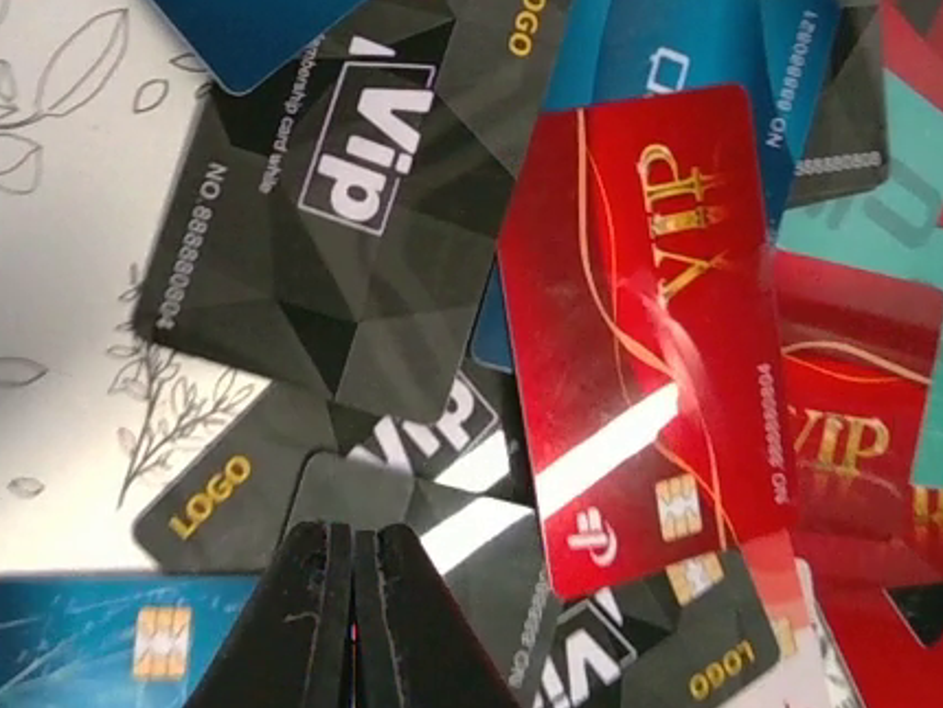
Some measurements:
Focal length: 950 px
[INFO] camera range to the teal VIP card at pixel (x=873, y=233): 18.9cm
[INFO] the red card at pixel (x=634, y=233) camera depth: 17.0cm
